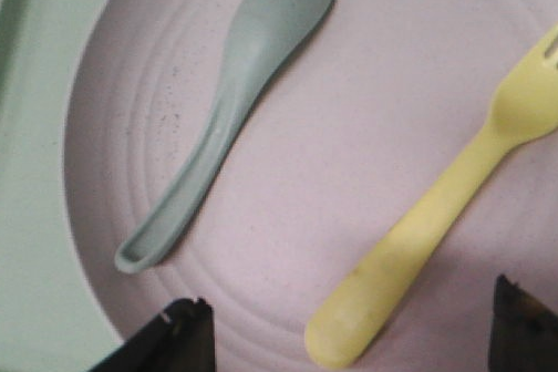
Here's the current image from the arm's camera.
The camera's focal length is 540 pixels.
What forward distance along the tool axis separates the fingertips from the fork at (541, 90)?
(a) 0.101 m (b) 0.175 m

a

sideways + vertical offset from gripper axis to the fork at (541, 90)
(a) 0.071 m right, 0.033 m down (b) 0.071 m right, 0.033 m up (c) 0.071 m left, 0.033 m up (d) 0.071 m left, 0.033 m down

b

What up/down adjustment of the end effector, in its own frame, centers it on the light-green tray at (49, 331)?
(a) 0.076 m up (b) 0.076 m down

b

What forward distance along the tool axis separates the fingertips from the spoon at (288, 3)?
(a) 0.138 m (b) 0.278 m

a

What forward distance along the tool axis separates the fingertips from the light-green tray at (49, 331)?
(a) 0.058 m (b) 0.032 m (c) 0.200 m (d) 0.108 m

d

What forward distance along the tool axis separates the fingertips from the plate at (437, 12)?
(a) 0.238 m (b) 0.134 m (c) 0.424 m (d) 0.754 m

b

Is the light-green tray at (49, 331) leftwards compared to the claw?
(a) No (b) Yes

b

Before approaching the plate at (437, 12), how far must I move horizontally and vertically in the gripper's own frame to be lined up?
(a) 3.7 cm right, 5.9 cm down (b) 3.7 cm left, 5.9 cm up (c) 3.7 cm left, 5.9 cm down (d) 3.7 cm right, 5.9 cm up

d

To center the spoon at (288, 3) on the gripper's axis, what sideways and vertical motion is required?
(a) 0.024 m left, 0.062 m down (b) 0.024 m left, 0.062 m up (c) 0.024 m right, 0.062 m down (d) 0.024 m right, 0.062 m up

b

